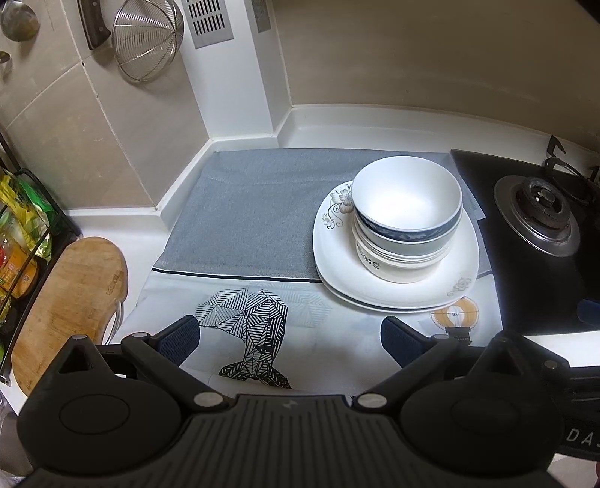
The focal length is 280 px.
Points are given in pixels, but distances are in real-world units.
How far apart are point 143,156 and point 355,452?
1.425 feet

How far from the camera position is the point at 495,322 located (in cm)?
25.1

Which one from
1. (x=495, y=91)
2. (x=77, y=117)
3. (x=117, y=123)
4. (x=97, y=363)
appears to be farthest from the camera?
(x=495, y=91)

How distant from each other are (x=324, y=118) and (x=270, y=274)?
35.6 centimetres

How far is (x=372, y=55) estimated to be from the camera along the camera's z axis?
446 millimetres

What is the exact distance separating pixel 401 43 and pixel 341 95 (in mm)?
175

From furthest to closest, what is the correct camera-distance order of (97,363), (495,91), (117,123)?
(495,91) → (117,123) → (97,363)

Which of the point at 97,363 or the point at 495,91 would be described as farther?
the point at 495,91

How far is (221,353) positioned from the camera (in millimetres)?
277

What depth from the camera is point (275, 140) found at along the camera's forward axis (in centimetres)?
45.9

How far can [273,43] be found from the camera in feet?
1.414

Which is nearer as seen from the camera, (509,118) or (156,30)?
(156,30)

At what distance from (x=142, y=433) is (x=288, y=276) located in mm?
275

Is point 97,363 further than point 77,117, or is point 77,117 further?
point 77,117

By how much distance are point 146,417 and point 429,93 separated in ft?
2.121

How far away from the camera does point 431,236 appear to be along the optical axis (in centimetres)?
22.5

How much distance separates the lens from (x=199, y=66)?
0.389 metres

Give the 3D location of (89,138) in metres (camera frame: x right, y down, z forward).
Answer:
(-0.260, -0.147, 0.273)

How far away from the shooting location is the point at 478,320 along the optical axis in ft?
0.847

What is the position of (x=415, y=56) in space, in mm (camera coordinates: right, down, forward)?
(243, -389, 425)

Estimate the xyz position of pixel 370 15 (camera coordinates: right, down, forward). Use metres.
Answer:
(0.146, -0.447, 0.379)

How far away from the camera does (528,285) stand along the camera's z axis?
0.257 metres

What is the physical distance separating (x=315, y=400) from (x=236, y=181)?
0.404 meters
